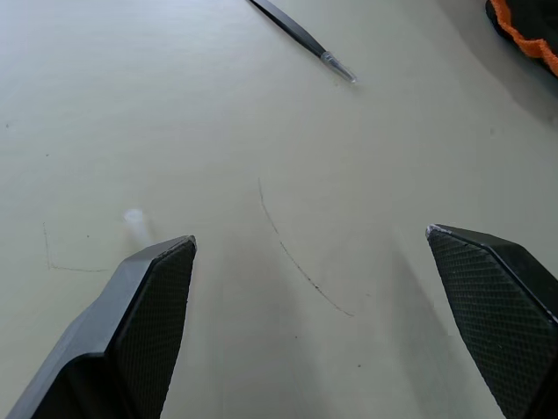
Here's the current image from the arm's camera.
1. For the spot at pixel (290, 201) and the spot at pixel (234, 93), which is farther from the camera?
the spot at pixel (234, 93)
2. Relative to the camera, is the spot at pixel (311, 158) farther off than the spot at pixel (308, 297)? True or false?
true
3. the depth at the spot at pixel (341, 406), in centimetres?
9.8 centimetres
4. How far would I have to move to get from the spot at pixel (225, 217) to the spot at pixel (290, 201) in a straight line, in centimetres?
2.5 centimetres
